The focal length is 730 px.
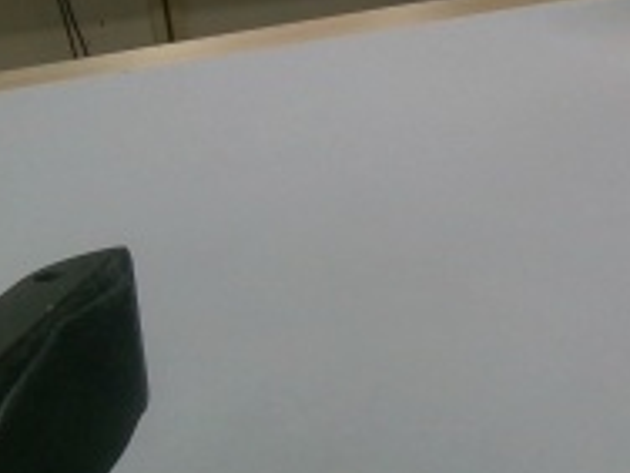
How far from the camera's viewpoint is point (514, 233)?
0.954 ft

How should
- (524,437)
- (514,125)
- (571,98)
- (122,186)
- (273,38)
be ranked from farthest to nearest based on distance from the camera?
(273,38), (571,98), (514,125), (122,186), (524,437)

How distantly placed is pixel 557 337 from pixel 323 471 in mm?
93

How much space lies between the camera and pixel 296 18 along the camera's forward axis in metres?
1.684

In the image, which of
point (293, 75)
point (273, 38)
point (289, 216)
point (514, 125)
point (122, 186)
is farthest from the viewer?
point (273, 38)

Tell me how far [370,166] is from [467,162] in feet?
0.152

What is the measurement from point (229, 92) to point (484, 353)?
23.8 centimetres

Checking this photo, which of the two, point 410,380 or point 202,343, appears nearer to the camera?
point 410,380

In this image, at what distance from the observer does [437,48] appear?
18.17 inches

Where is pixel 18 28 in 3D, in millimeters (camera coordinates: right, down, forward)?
(-550, -391, 1434)

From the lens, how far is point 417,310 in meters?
0.256

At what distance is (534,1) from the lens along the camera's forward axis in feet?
1.944

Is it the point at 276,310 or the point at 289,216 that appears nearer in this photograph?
the point at 276,310

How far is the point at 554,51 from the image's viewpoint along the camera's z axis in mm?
452

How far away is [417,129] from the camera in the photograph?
1.216ft

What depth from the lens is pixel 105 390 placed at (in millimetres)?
87

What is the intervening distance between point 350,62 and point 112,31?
1.193 meters

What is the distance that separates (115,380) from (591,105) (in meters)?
0.355

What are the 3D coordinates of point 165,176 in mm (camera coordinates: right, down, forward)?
(-66, -28, 342)

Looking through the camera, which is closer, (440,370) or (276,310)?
(440,370)

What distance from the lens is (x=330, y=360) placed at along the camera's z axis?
23.9 cm

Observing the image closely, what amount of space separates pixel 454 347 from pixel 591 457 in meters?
0.057

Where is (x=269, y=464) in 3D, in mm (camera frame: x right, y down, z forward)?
(-12, 64, 208)
